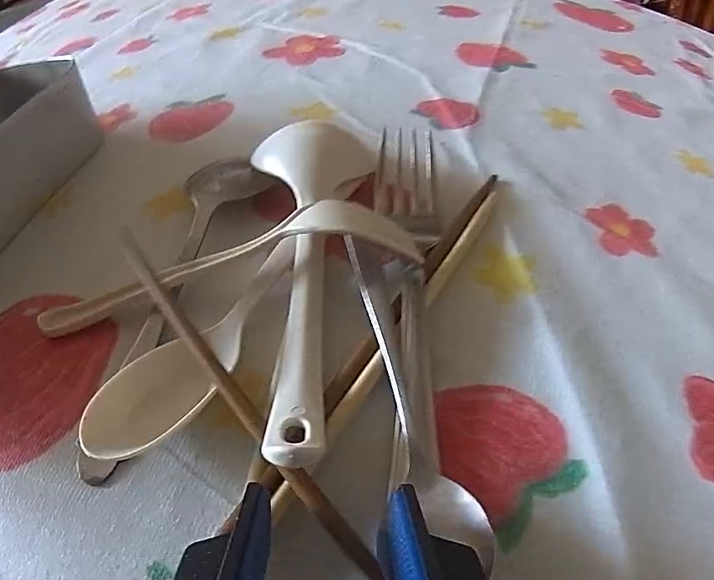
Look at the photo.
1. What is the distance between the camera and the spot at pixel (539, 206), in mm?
That's 212 millimeters.
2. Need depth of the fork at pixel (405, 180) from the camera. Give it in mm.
218 millimeters from the camera.
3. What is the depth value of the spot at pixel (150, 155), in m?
It's roughly 0.252 meters from the lens.
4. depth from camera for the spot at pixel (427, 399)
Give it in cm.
Roughly 14.8 centimeters.
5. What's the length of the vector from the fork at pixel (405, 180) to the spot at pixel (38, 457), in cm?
About 18.0 centimeters.
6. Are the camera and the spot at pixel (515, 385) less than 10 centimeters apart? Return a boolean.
False
